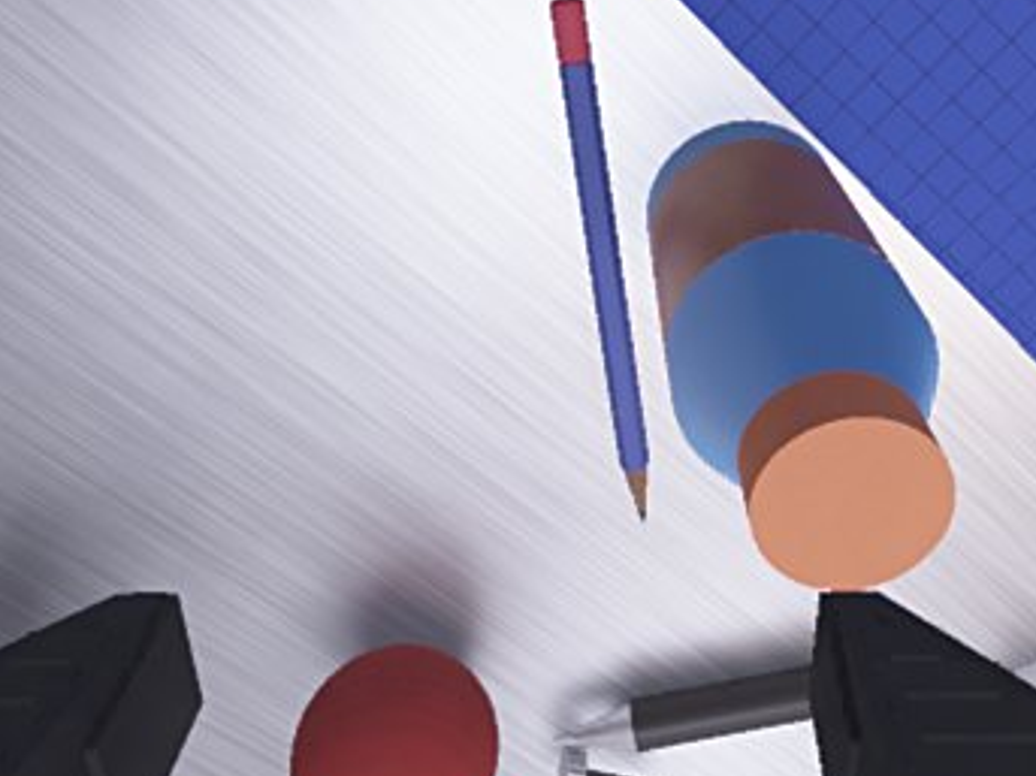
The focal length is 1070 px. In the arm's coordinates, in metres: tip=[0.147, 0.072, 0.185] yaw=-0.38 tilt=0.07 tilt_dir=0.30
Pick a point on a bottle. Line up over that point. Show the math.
Bottle: at (798, 357)
Spot straight below the gripper: (549, 164)
Gap right in the image ≈ 0.040 m
Gap up in the image ≈ 0.001 m
Image right, in the arm's axes = (cos(yaw), sin(yaw)) = (cos(-0.38), sin(-0.38)) = (0.929, -0.371)
Image up, in the arm's axes = (-sin(yaw), cos(yaw)) = (0.371, 0.929)
Move = gap right × image right + gap up × image up = 0.040 × (0.929, -0.371) + 0.001 × (0.371, 0.929) = (0.038, -0.014) m
New position = tip + move = (0.147, 0.072) + (0.038, -0.014) = (0.185, 0.058) m
Distance to move = √(0.038² + (-0.014)²) = 0.040 m
Already lined up (within 0.02 m)? 0.040 ≥ 0.02, so no
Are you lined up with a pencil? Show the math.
Pencil: at (602, 237)
Spot straight below the gripper: (549, 164)
Gap right in the image ≈ 0.013 m
Gap up in the image ≈ -0.015 m
Image right, in the arm's axes = (cos(yaw), sin(yaw)) = (cos(-0.38), sin(-0.38)) = (0.929, -0.371)
Image up, in the arm's axes = (-sin(yaw), cos(yaw)) = (0.371, 0.929)
Move = gap right × image right + gap up × image up = 0.013 × (0.929, -0.371) + (-0.015) × (0.371, 0.929) = (0.007, -0.019) m
New position = tip + move = (0.147, 0.072) + (0.007, -0.019) = (0.154, 0.053) m
Distance to move = √(0.007² + (-0.019)²) = 0.02025 m
Lined up (within 0.02 m)? 0.02025 ≥ 0.02, so no
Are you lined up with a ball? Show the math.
Ball: at (397, 741)
Spot straight below the gripper: (549, 164)
Gap right in the image ≈ -0.039 m
Gap up in the image ≈ -0.132 m
Image right, in the arm's axes = (cos(yaw), sin(yaw)) = (cos(-0.38), sin(-0.38)) = (0.929, -0.371)
Image up, in the arm's axes = (-sin(yaw), cos(yaw)) = (0.371, 0.929)
Move = gap right × image right + gap up × image up = -0.039 × (0.929, -0.371) + (-0.132) × (0.371, 0.929) = (-0.085, -0.108) m
New position = tip + move = (0.147, 0.072) + (-0.085, -0.108) = (0.062, -0.036) m
Distance to move = √((-0.085)² + (-0.108)²) = 0.137 m
Lined up (within 0.02 m)? 0.137 ≥ 0.02, so no
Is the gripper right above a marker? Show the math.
Marker: at (699, 714)
Spot straight below the gripper: (549, 164)
Gap right in the image ≈ 0.038 m
Gap up in the image ≈ -0.160 m
Image right, in the arm's axes = (cos(yaw), sin(yaw)) = (cos(-0.38), sin(-0.38)) = (0.929, -0.371)
Image up, in the arm's axes = (-sin(yaw), cos(yaw)) = (0.371, 0.929)
Move = gap right × image right + gap up × image up = 0.038 × (0.929, -0.371) + (-0.160) × (0.371, 0.929) = (-0.024, -0.163) m
New position = tip + move = (0.147, 0.072) + (-0.024, -0.163) = (0.123, -0.091) m
Distance to move = √((-0.024)² + (-0.163)²) = 0.165 m
Lined up (within 0.02 m)? 0.165 ≥ 0.02, so no
